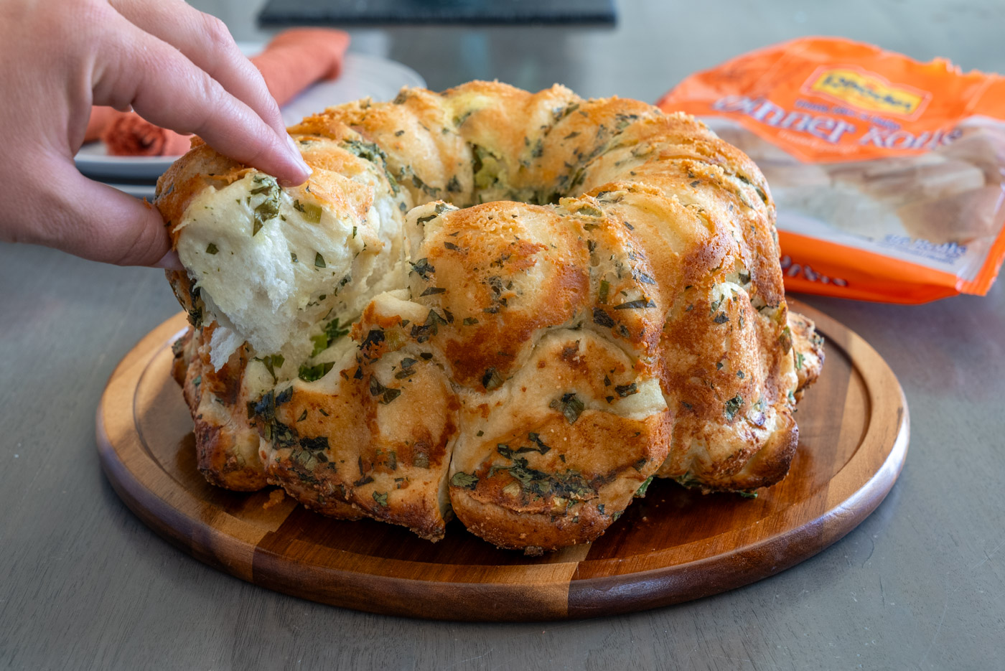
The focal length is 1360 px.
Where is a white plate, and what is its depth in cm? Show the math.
Position in the image: (294, 110)
Endpoints: (80, 171), (415, 72)
Span in the image = √((415 - 80)² + (171 - 72)²) = 349 px
Real span ≈ 20.3 cm
Depth = focal length · real span / span in the image = 1360 · 20.3 / 349 = 79.1 cm
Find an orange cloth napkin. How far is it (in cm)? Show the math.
Position in the image: (276, 70)
Endpoints: (85, 141), (347, 40)
Span in the image = √((347 - 85)² + (141 - 40)²) = 281 px
Real span ≈ 15.5 cm
Depth = focal length · real span / span in the image = 1360 · 15.5 / 281 = 75.0 cm
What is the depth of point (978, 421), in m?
0.510
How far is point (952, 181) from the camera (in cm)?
64.7
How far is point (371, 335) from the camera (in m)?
0.403
